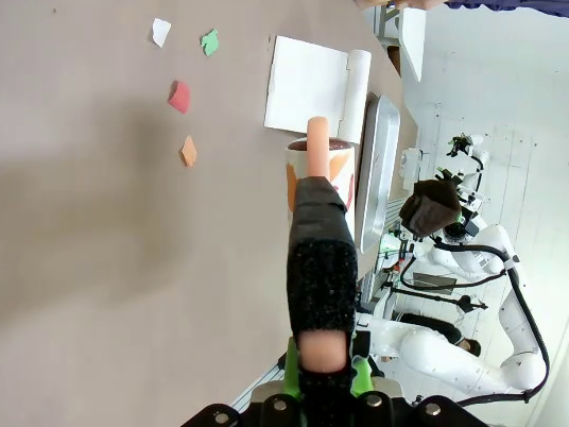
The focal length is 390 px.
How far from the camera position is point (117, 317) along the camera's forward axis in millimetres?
256

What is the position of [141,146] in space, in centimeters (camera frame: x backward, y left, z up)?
(-25.4, 9.9, 4.8)

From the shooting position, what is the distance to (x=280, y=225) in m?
0.492

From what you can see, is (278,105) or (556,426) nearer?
(278,105)

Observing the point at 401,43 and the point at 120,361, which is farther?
the point at 401,43

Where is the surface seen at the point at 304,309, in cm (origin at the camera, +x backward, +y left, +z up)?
(-9.6, -0.5, -2.4)

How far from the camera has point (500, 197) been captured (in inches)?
137.41

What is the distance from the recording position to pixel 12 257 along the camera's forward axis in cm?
17.4

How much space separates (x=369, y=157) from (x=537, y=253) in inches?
138.78

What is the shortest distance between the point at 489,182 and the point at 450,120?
754 millimetres

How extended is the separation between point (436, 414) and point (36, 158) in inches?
8.54

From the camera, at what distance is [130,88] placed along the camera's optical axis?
0.234 meters

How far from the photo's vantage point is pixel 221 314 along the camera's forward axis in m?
0.394

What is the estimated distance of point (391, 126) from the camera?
102.3 cm

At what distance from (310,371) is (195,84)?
256mm

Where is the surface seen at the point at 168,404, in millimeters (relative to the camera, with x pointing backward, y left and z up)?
(-325, 112, -180)

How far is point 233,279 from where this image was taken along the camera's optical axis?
0.402 meters

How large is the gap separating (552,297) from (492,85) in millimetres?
2285

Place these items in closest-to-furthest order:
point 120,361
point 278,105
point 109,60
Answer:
point 109,60 < point 120,361 < point 278,105

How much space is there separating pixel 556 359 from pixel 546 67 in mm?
3054

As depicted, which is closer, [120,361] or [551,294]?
[120,361]

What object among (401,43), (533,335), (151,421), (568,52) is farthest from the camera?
(568,52)

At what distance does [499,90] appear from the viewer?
10.999 ft
